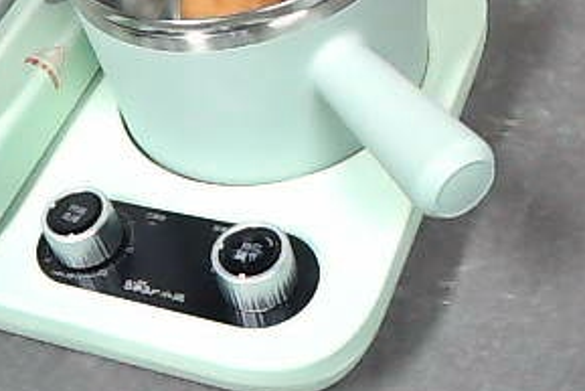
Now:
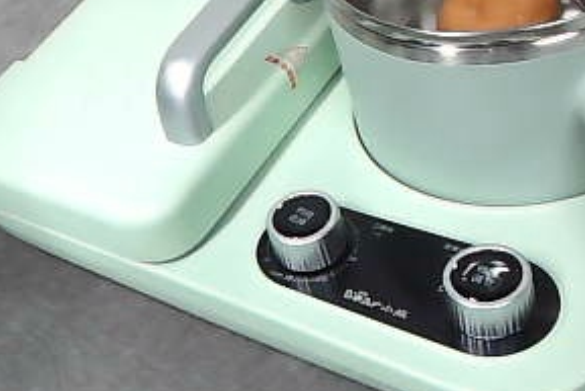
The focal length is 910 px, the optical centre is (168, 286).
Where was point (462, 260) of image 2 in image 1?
[227, 239]
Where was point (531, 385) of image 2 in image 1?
[304, 350]
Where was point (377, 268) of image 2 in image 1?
[153, 256]
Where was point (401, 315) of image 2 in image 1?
[179, 298]
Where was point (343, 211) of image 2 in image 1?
[115, 204]
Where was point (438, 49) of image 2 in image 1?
[184, 37]
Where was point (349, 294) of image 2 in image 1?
[129, 285]
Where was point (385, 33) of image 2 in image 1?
[133, 26]
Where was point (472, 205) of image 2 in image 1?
[233, 186]
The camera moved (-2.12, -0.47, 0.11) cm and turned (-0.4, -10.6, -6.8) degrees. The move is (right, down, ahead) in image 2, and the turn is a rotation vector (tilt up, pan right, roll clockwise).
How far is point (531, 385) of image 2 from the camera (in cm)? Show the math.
In image 1: (304, 350)
Lens distortion: small
Without the rotation = (304, 350) rotated by (0.4, 10.6, 6.8) degrees = (474, 373)
Shift in x = 474 − 531 = -57 px
Pixels from centre = 474 − 168 = 306 px
Depth = (focal length × move right − pixels from centre × move ahead) / shift = (910 × (-2.12) − 306 × 0.11) / (-57) = (-1929.2 − 33.66) / (-57) = -1962.86 / (-57) = 34.4 cm
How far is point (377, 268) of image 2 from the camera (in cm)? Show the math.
In image 1: (153, 256)
Lens distortion: small
Without the rotation = (153, 256) rotated by (0.4, 10.6, 6.8) degrees = (327, 258)
Shift in x = 327 − 377 = -50 px
Pixels from centre = 327 − 168 = 159 px
Depth = (focal length × move right − pixels from centre × move ahead) / shift = (910 × (-2.12) − 159 × 0.11) / (-50) = (-1929.2 − 17.49) / (-50) = -1946.69 / (-50) = 38.9 cm
